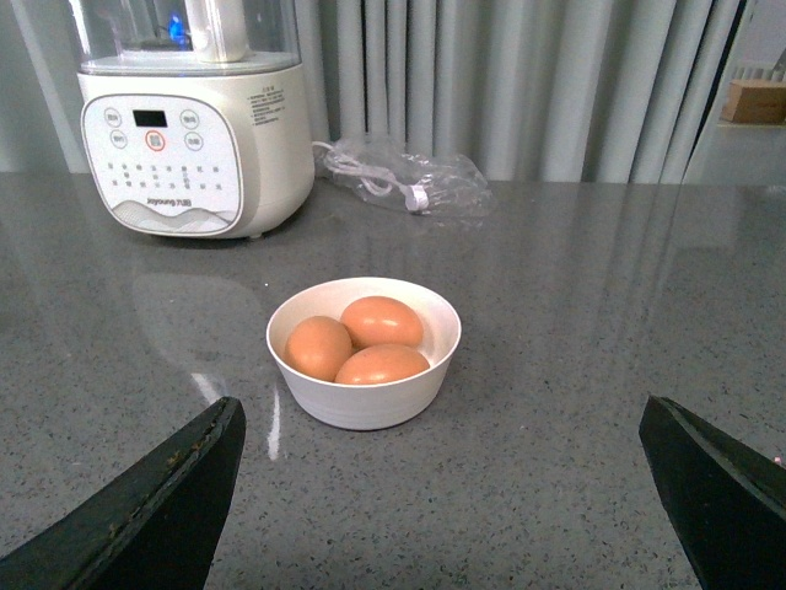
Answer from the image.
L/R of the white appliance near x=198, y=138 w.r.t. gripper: Left
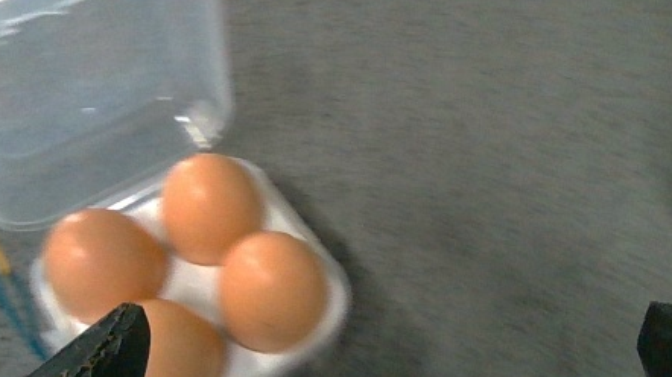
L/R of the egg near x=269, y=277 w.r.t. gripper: Left
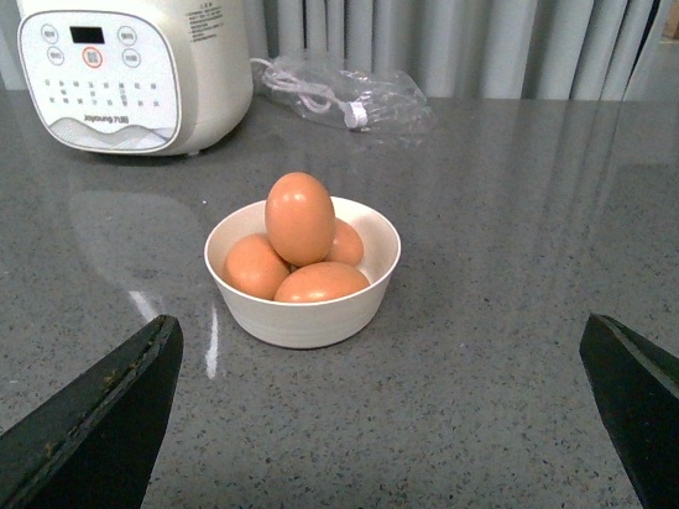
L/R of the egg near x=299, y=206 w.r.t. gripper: Left
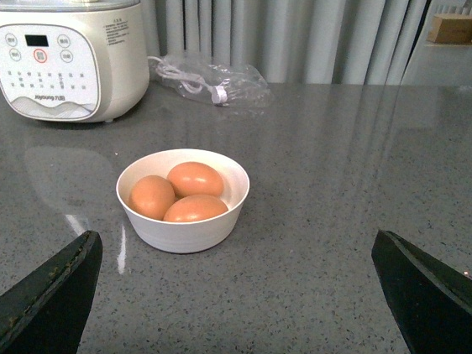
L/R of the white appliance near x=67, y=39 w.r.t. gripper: Left
